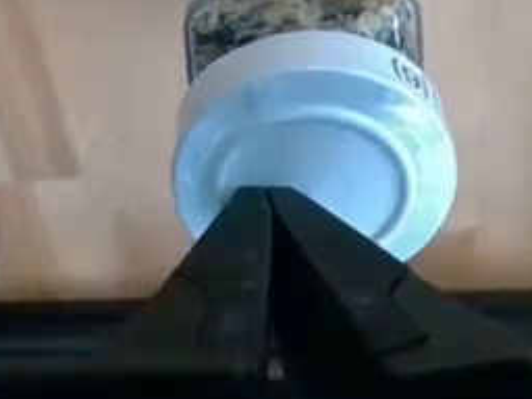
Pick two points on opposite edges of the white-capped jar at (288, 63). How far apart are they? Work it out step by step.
Real span ≈ 4.0 cm
Edge pixels: (185, 55), (425, 74)
Apparent span = sqrt((425 - 185)^2 + (74 - 55)^2) = 241 px
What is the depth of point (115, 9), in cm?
19.4
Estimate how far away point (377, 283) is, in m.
0.072
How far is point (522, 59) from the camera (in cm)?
19.7
